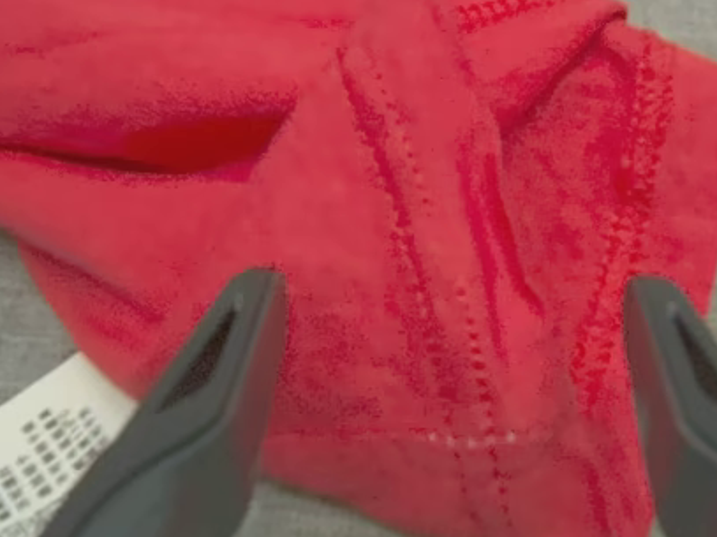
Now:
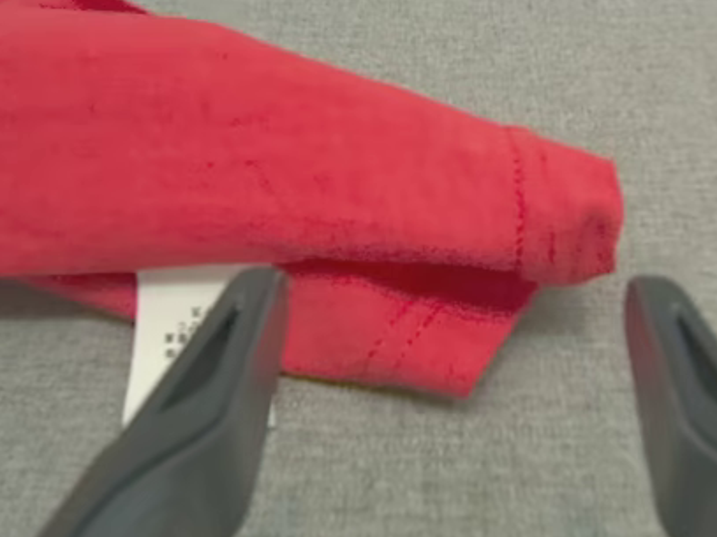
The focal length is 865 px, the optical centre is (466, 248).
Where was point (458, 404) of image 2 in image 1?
moved
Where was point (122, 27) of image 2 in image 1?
moved
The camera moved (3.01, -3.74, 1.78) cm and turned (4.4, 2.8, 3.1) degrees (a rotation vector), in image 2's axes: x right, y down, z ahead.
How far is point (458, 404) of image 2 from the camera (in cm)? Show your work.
In image 1: it moved, so can't triangulate
Estimated depth ≈ 15.0 cm
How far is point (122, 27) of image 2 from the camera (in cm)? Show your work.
In image 1: it moved, so can't triangulate
Estimated depth ≈ 16.1 cm
